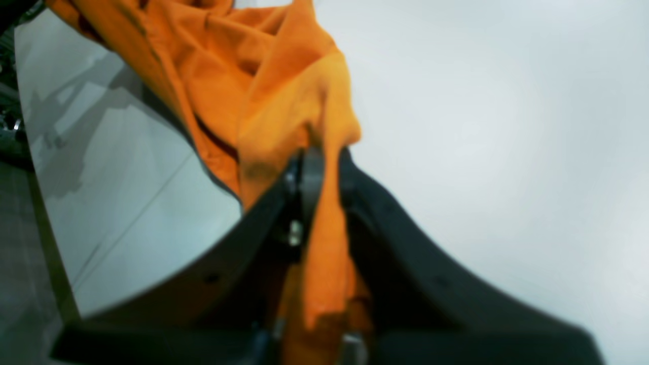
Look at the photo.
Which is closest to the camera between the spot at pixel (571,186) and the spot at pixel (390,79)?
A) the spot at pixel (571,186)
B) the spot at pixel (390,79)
A

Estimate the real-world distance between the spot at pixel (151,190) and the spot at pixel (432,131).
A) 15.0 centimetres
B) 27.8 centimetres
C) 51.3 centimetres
B

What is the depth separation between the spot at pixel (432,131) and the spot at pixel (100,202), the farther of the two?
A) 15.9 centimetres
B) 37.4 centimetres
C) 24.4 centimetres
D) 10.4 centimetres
D

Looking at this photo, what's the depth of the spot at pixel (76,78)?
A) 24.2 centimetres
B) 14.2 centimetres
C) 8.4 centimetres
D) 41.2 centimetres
D

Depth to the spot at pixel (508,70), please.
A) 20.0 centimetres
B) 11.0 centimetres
A

